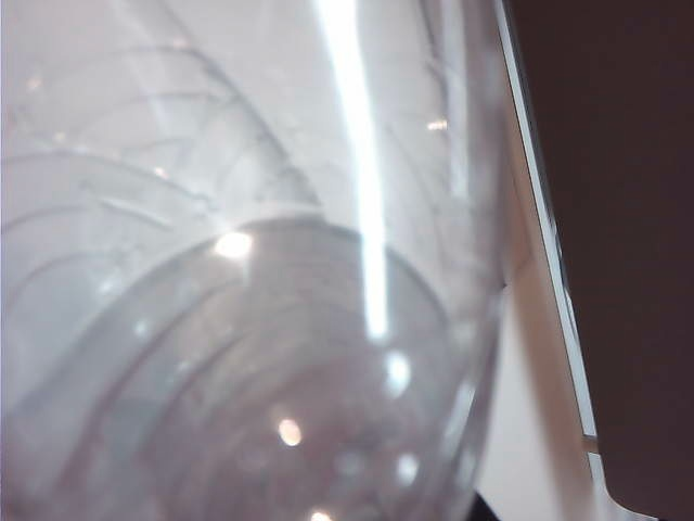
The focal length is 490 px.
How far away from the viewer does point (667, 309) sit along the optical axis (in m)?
0.555

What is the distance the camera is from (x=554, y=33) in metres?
0.513

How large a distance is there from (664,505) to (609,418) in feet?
0.460

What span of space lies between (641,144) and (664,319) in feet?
0.667

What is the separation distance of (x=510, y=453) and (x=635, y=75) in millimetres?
399

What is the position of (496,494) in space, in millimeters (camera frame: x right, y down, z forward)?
(143, 235, 495)

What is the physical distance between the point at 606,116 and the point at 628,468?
482 mm

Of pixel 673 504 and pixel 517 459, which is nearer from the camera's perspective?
pixel 517 459

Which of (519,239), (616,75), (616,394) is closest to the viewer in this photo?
(616,75)

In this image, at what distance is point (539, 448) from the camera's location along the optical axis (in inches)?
22.97

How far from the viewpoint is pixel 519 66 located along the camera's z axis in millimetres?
553

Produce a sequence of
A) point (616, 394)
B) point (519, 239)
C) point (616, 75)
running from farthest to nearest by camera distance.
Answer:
point (616, 394) → point (519, 239) → point (616, 75)

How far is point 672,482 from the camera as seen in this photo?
2.111ft

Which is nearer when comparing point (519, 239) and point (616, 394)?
point (519, 239)

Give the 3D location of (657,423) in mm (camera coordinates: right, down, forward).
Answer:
(383, 207, 623)

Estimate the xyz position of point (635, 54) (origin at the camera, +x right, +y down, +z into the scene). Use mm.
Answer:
(270, -194, 472)

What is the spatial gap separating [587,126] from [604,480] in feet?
1.714

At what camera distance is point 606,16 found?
47.4 cm

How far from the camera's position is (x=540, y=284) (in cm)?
60.6

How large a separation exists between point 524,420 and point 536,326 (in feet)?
0.363

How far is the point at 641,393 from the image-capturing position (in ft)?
2.036

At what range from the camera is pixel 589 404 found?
2.257 ft
